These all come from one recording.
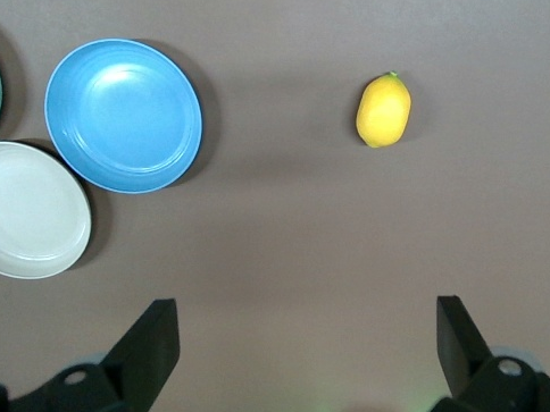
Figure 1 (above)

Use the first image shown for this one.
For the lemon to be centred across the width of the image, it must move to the left.
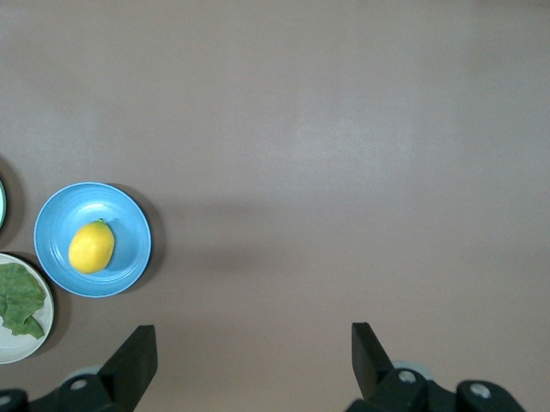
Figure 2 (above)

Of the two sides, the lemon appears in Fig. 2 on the left.
